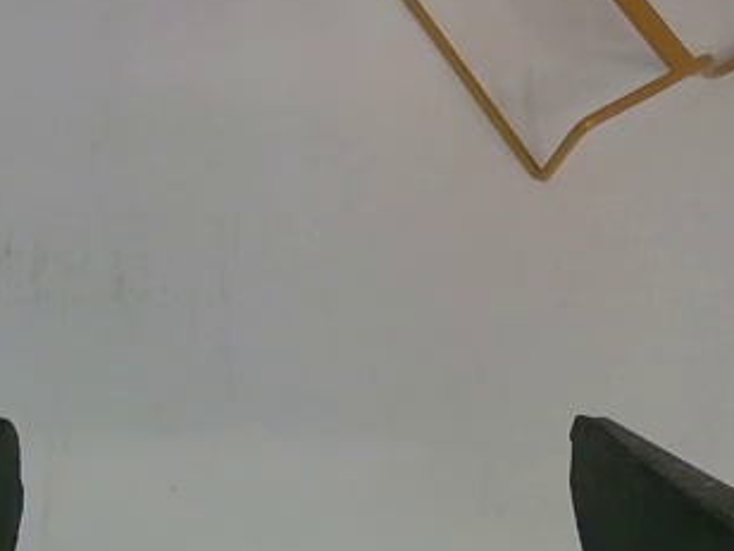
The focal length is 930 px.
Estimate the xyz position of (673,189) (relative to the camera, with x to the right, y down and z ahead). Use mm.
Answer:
(134, -37, 419)

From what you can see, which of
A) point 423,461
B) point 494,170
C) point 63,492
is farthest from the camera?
point 494,170

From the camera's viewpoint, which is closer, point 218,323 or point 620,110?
point 218,323

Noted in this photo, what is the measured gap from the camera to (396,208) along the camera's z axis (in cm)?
39.6

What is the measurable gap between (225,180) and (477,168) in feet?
0.358

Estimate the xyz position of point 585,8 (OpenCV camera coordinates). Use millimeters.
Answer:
(102, -125, 449)

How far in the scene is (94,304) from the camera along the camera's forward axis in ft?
1.184

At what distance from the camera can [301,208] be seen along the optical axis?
38.9cm

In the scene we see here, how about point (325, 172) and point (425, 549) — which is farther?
point (325, 172)

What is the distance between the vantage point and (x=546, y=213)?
1.331 ft

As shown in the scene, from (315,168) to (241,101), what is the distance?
45 millimetres

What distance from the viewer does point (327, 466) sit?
351 mm

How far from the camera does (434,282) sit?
1.266 feet

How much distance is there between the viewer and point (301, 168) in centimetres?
39.6

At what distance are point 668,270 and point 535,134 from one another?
3.24 inches

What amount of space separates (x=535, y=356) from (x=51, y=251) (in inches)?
7.86

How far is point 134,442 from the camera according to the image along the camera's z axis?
1.127 feet

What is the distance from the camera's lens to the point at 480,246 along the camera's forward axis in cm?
39.5

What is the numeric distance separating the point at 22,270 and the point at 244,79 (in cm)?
12.7

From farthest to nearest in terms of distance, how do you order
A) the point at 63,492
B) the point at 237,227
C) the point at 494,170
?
the point at 494,170 > the point at 237,227 > the point at 63,492

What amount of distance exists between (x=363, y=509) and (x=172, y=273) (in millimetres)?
120

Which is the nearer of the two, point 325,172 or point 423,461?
point 423,461

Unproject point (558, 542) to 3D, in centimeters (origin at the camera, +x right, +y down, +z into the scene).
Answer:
(7.3, 10.2, 35.3)
